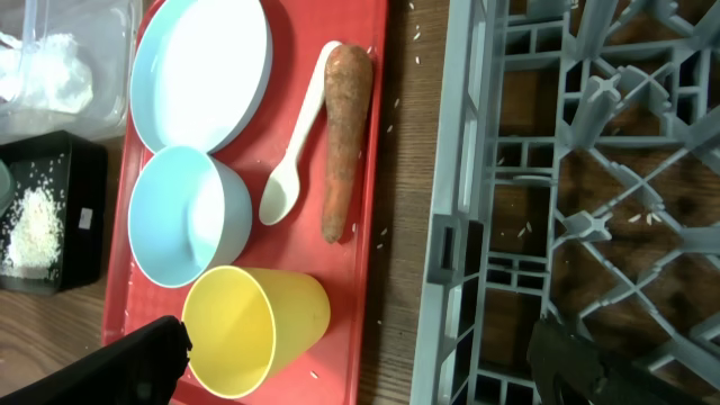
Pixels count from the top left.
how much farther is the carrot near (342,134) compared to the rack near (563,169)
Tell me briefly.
Roughly 43 millimetres farther from the camera.
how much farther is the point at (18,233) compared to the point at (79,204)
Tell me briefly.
Roughly 108 millimetres farther from the camera.
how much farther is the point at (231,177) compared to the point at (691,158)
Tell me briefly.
Roughly 109 millimetres farther from the camera.
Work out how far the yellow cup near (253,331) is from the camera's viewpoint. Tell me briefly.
Estimated at 272 millimetres.
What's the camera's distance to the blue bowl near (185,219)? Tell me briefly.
Roughly 348 millimetres.
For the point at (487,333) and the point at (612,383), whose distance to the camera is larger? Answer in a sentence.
That's the point at (487,333).
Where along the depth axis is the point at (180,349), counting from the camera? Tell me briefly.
Estimated at 94 millimetres.
